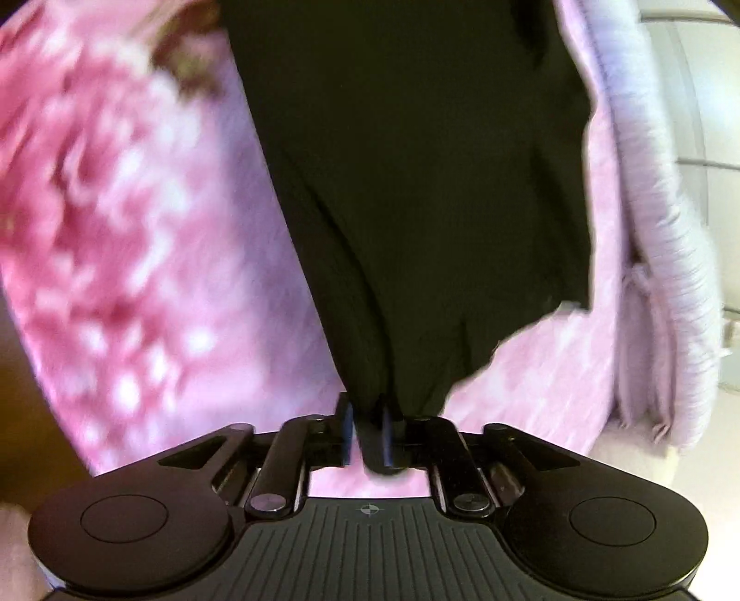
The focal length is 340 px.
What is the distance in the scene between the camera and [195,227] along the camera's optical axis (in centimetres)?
13.0

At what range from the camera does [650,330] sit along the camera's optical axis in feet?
1.760

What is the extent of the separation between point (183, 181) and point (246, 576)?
13.8 centimetres

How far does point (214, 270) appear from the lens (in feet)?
0.452

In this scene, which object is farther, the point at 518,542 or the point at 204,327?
the point at 204,327

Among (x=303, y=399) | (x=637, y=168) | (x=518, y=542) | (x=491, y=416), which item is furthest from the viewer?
(x=637, y=168)

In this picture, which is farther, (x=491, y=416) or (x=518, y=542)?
(x=491, y=416)

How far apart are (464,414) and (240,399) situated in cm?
18.1

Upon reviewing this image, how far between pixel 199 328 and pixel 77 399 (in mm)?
67

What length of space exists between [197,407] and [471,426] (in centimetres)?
21.9

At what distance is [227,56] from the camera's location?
11.1cm

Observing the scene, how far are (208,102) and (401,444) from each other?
0.153 metres

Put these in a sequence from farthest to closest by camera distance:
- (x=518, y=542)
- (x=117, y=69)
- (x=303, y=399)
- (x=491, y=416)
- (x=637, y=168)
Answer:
1. (x=637, y=168)
2. (x=491, y=416)
3. (x=303, y=399)
4. (x=117, y=69)
5. (x=518, y=542)

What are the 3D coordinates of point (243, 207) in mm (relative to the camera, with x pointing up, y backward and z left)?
(46, -140, 50)

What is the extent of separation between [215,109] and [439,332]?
17.5 cm

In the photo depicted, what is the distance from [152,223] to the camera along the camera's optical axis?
0.388 ft

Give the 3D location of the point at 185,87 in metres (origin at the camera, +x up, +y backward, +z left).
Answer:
(0.098, -0.111, 0.074)

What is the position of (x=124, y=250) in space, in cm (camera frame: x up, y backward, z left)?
(2.5, -11.3, 9.3)

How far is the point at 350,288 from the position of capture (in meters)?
0.170

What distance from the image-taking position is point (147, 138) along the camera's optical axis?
0.108 m

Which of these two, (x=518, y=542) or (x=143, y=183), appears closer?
(x=518, y=542)

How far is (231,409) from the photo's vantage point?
0.152 meters

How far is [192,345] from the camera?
0.137m
